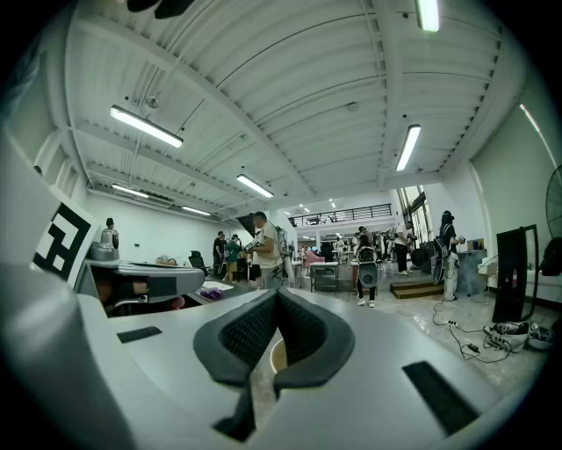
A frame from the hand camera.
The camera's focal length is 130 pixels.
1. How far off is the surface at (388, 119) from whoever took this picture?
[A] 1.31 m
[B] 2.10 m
A
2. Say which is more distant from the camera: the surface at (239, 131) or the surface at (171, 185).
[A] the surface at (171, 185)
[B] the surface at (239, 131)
A
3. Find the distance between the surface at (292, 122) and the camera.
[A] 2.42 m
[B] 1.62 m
B
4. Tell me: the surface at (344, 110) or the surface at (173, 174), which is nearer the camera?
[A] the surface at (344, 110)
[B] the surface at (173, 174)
A
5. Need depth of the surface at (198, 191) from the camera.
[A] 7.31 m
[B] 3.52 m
B
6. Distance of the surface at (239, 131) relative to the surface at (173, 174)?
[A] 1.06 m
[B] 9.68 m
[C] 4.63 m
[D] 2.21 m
D
